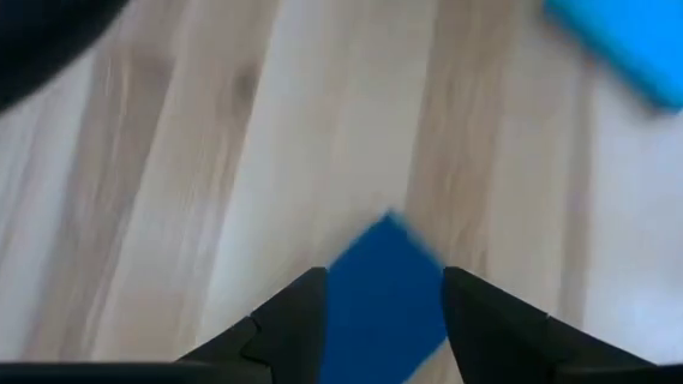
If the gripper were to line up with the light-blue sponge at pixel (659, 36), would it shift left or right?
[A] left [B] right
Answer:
[B]
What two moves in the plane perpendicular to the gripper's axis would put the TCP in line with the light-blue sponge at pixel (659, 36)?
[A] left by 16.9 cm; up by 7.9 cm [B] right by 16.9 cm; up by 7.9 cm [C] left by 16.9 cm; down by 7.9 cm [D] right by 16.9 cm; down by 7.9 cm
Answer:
[B]
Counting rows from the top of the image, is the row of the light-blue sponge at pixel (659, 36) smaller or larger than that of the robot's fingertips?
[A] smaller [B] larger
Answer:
[A]
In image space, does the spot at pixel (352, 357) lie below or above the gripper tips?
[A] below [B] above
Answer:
[A]
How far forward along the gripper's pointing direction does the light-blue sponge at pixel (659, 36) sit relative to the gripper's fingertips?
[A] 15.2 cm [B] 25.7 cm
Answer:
[A]
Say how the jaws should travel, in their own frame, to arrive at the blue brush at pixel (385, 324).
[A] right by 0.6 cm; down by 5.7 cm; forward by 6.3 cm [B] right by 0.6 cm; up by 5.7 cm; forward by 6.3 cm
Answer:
[A]
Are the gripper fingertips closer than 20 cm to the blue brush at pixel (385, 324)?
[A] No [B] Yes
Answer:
[B]
